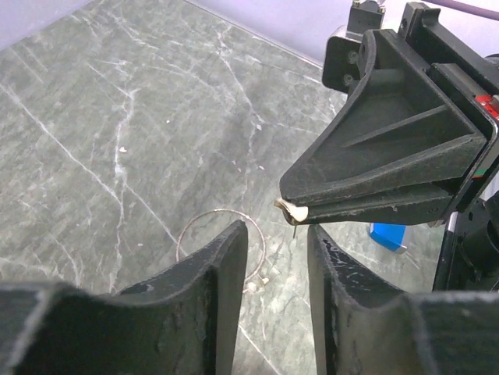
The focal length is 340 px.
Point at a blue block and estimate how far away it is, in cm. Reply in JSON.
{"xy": [387, 233], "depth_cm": 44.3}
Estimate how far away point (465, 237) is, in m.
0.467
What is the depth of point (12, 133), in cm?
42.9
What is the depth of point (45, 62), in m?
0.501
